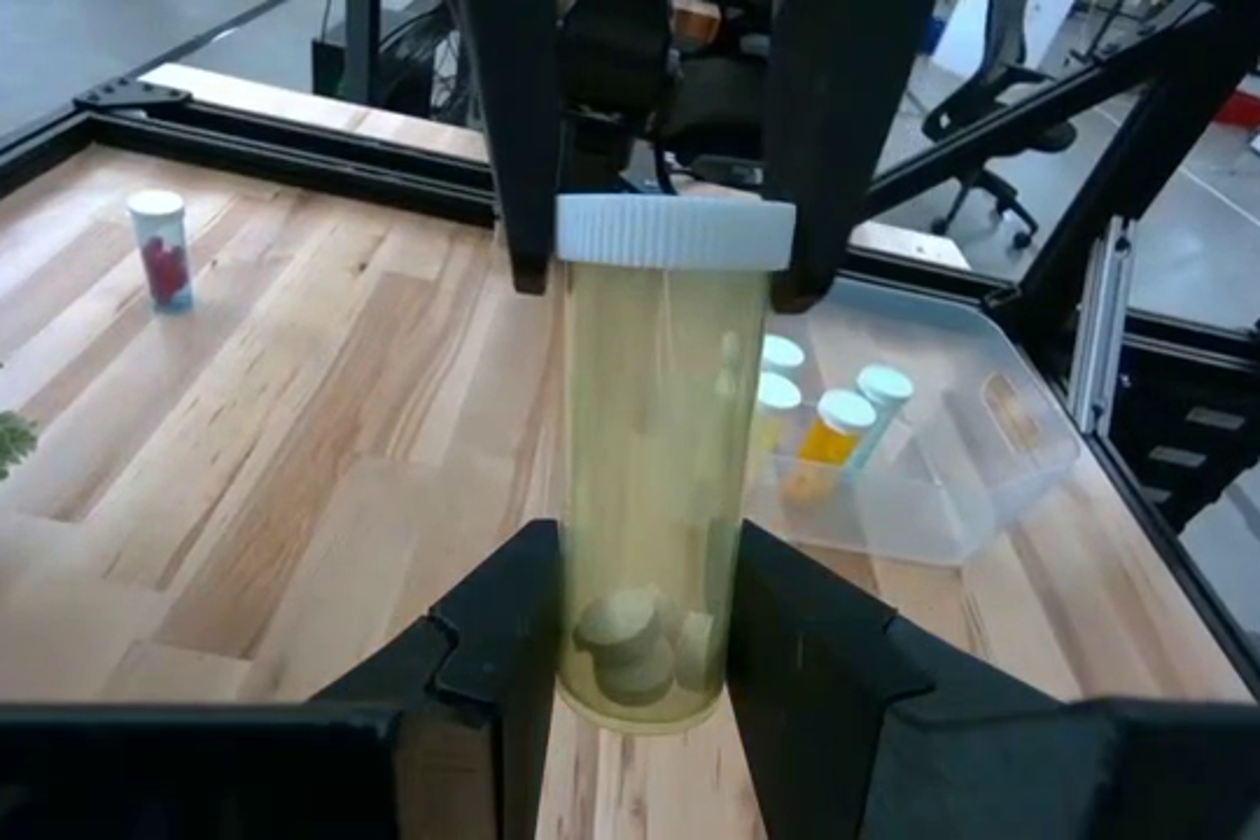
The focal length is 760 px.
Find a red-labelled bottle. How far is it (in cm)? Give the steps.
Pixel: (159, 246)
Edges: (151, 191), (181, 308)
Apparent span = √((181 - 151)² + (308 - 191)²) = 121 px
Real span ≈ 6.6 cm
Distance = focal length × real span / apparent span = 760 × 6.6 / 121 = 41.5 cm
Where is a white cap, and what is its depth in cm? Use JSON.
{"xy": [677, 229], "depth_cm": 7.6}
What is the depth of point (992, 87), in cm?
275.5
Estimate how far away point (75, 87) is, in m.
2.526
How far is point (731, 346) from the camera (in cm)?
8.2
